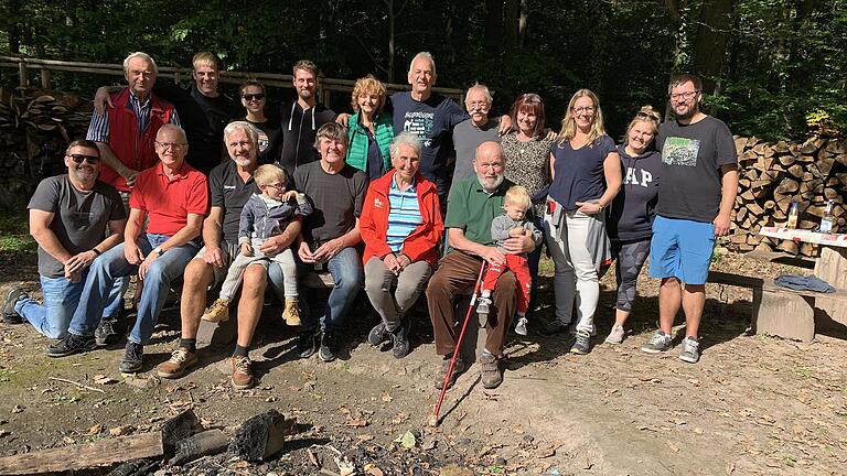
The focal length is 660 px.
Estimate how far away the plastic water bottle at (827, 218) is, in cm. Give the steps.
Endpoints: (832, 199), (824, 232)
Real span ≈ 34.1 cm
Span in pixels = √((832 − 824)² + (232 − 199)²) = 34 px
Depth = focal length × real span / span in pixels = 660 × 34.1 / 34 = 661.9 cm
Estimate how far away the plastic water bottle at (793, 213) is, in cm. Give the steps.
Endpoints: (794, 201), (791, 228)
Real span ≈ 29.6 cm
Span in pixels = √((794 − 791)² + (228 − 201)²) = 27 px
Depth = focal length × real span / span in pixels = 660 × 29.6 / 27 = 723.6 cm
